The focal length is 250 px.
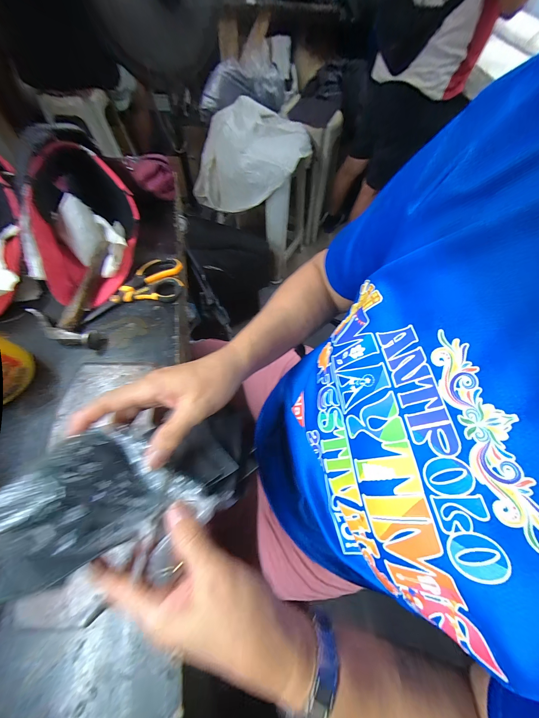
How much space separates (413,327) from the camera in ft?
0.581

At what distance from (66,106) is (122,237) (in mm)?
1452

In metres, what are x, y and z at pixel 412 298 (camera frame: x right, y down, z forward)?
(0.103, -0.044, 0.177)

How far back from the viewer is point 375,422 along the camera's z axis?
0.609ft

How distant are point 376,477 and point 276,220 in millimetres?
1132

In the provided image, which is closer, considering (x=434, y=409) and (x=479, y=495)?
(x=479, y=495)

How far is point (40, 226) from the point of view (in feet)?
1.192

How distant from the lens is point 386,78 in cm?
79.1

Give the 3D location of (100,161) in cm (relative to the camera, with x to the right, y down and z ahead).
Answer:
(-28.6, -33.4, 41.7)

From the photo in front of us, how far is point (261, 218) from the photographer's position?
5.639ft

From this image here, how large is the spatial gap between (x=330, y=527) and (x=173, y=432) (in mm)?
174

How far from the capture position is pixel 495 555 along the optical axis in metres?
0.127

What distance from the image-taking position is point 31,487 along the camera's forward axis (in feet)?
0.530

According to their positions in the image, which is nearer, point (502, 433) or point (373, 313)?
point (502, 433)

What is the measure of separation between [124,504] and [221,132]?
46.68 inches

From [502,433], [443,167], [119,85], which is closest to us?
[502,433]

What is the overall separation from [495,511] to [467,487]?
0.56 inches

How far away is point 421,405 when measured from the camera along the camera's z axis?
0.545 feet

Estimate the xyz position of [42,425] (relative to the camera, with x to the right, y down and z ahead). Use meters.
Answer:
(-0.297, 0.087, 0.322)

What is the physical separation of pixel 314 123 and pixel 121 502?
1457 mm

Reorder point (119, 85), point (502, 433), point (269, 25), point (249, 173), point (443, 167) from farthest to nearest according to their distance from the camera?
point (119, 85) > point (269, 25) > point (249, 173) > point (443, 167) > point (502, 433)

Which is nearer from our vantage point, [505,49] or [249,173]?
[249,173]

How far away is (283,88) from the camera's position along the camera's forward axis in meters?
1.247
